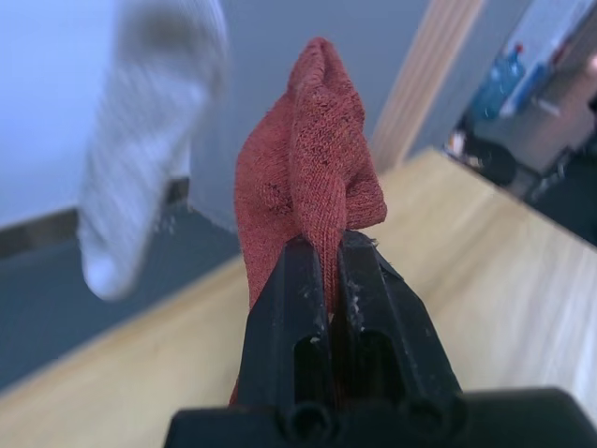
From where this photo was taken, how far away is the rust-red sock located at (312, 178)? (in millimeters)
Depth: 93 millimeters.
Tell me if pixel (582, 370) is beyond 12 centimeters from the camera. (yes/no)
Yes
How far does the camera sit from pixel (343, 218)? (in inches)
About 3.7 inches from the camera.
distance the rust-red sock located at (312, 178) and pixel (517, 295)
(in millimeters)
Looks like 328 millimeters.
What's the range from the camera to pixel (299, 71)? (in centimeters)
12.9 centimeters, roughly.
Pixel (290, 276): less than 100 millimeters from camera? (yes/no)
Yes
